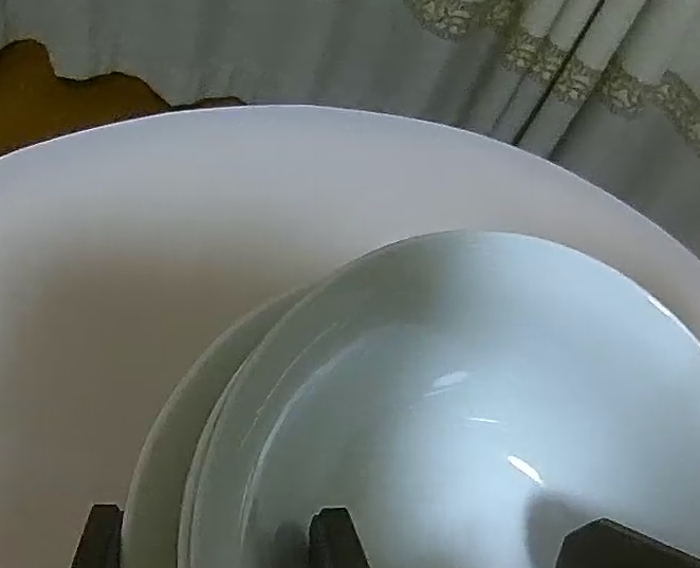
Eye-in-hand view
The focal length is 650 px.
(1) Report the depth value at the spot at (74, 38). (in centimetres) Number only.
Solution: 111.2
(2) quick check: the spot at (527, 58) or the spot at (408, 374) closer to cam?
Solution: spot at (408, 374)
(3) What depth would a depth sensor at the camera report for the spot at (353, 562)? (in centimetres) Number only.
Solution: 9.8
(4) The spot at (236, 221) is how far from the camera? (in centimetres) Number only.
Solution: 26.6
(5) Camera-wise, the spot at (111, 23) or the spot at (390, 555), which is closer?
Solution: spot at (390, 555)
